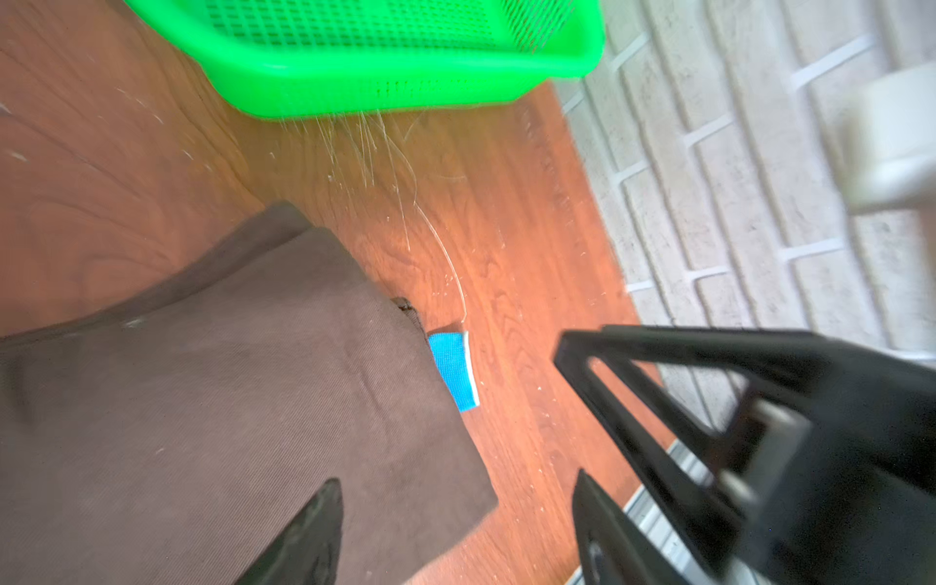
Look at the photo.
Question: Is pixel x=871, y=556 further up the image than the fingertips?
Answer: no

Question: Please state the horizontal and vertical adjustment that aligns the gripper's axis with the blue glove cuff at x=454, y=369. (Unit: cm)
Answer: 0.2 cm to the left, then 9.5 cm down

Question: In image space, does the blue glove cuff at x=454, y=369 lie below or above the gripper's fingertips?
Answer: above

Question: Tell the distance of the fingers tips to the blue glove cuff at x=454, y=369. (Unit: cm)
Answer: approximately 20.3 cm

